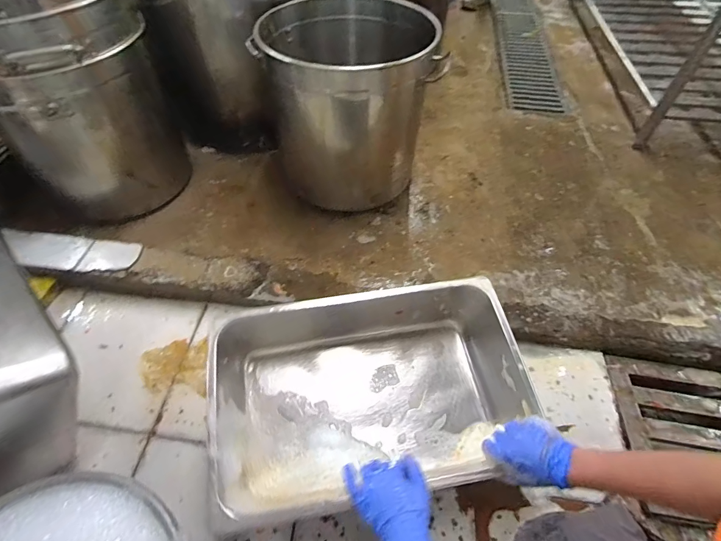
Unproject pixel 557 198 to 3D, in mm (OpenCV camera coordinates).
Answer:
(559, -205, 1087)

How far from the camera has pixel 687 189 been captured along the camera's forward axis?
1158 mm

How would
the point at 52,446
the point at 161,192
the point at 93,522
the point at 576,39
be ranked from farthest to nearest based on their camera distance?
the point at 576,39
the point at 161,192
the point at 52,446
the point at 93,522

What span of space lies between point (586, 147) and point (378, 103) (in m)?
0.79

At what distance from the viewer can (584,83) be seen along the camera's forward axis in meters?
1.58

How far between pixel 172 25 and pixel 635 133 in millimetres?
1457

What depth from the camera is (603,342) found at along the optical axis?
83.9 centimetres

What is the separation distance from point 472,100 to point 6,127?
54.48 inches

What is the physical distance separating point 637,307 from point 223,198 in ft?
3.53

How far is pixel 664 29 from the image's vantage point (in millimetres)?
1668

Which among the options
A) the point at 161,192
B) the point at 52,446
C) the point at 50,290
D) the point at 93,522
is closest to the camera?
the point at 93,522

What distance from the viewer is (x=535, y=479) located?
54.4 cm

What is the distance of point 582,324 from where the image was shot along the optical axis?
84.9cm

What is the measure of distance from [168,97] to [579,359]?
1.19 meters

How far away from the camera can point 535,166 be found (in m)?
1.19

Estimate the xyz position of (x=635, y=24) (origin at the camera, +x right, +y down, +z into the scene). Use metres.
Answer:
(1.271, -1.142, 1.770)

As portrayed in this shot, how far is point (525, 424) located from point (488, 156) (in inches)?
34.94

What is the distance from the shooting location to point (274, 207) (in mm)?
1032

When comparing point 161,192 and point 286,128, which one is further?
point 161,192

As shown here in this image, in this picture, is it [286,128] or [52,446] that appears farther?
[286,128]

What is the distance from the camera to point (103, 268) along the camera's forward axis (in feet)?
2.79

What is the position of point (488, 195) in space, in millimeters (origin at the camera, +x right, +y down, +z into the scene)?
(365, -215, 1093)

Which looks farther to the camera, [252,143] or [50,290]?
[252,143]
